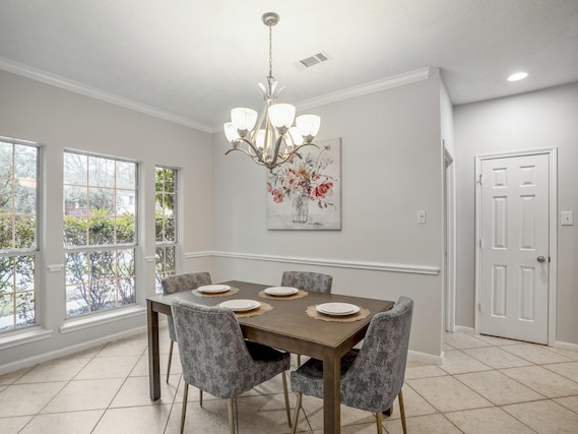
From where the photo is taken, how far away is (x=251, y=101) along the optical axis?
11.6ft

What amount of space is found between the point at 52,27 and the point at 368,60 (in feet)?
7.83

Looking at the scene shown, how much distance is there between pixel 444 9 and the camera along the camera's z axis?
2.08m

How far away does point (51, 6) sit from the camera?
1938 millimetres

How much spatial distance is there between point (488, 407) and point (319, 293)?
1360mm

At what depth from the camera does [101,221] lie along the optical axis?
3398 mm

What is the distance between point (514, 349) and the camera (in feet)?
10.6

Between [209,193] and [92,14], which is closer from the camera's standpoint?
[92,14]

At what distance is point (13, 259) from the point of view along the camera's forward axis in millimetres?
2774

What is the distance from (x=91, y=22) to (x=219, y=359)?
232 cm

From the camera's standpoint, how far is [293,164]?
12.0 ft

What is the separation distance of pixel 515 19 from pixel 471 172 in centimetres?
180

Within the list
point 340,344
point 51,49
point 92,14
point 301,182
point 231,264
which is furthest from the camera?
point 231,264

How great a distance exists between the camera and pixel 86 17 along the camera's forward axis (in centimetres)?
205

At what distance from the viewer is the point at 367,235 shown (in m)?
3.22

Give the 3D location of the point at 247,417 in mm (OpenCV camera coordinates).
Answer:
(-277, 1316, 2075)

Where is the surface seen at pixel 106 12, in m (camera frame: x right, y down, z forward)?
(-1.18, -1.32, 2.00)

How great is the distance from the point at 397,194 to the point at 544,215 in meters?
1.60

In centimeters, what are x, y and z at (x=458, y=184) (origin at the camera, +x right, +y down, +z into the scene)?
(196, -38, 375)

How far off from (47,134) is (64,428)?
7.97 ft

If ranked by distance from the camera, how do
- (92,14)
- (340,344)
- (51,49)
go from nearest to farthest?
(340,344)
(92,14)
(51,49)

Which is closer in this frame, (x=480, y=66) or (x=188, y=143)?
(x=480, y=66)

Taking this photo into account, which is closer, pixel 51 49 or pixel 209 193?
pixel 51 49
